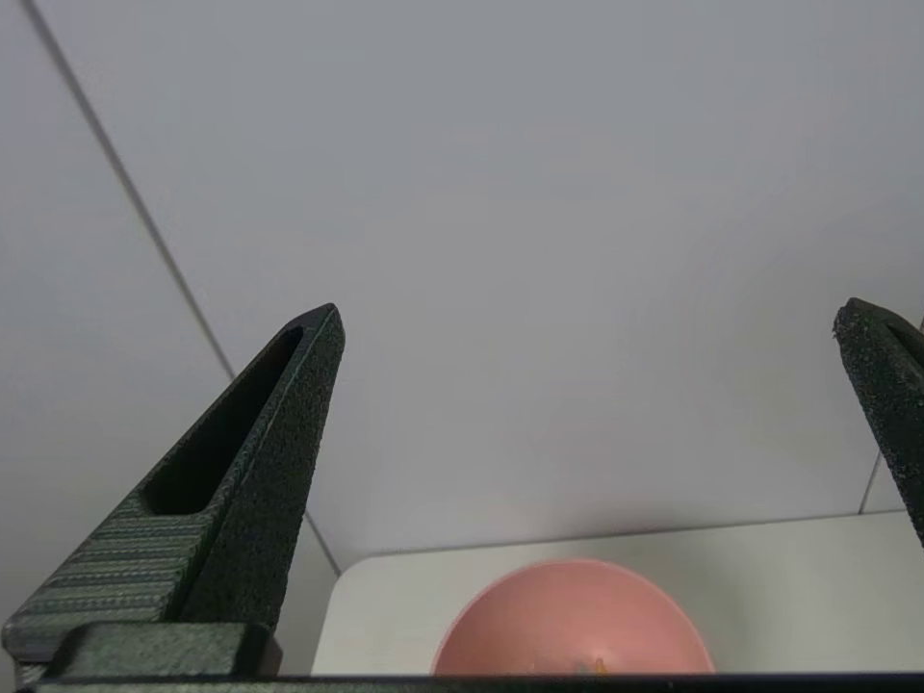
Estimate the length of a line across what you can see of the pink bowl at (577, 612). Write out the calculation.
Actual span ≈ 12.8 cm
Edges: (458, 618), (686, 615)
Span in pixels = √((686 − 458)² + (618 − 615)²) = 228 px
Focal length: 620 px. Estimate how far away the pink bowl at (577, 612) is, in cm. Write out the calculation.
Distance = focal length × actual span / span in pixels = 620 × 12.8 / 228 = 34.8 cm
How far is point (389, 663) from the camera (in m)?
0.416
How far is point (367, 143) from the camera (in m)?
0.279
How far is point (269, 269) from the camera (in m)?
0.315
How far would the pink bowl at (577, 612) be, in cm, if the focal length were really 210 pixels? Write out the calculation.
Distance = focal length × actual span / span in pixels = 210 × 12.8 / 228 = 11.8 cm
